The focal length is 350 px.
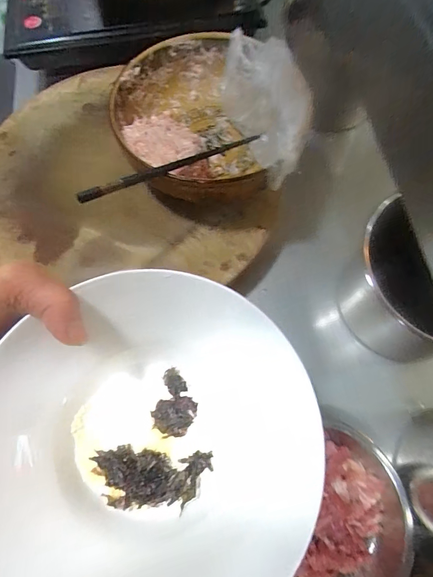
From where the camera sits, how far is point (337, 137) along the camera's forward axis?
461 mm

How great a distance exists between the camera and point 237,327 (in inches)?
9.53

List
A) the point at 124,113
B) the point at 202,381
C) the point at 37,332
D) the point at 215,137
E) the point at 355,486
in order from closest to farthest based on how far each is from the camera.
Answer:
the point at 37,332 < the point at 202,381 < the point at 355,486 < the point at 124,113 < the point at 215,137

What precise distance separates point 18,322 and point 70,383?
0.192 ft

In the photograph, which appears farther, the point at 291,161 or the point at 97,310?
the point at 291,161

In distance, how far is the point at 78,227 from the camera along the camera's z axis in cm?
36.7

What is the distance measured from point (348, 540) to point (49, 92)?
0.571 meters

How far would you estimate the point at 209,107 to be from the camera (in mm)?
400

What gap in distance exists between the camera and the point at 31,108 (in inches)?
16.80

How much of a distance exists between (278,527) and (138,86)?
1.346 feet

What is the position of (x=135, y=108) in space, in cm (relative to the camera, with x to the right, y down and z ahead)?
(-8.7, -19.2, 37.3)

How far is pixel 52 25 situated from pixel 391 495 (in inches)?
25.25

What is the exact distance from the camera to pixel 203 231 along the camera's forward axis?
0.367 meters

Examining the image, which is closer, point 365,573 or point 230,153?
point 365,573

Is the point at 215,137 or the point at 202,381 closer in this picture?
the point at 202,381

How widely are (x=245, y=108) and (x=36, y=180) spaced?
246mm

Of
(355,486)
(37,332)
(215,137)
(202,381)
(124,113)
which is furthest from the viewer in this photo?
(215,137)

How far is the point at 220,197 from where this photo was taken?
13.44 inches

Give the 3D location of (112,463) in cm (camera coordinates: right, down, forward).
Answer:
(-6.8, 11.5, 22.8)

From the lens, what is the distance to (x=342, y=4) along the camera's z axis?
430 mm

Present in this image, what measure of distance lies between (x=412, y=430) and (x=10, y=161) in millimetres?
509

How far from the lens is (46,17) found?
0.439 m

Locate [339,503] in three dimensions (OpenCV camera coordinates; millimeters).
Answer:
(107, 187, 303)
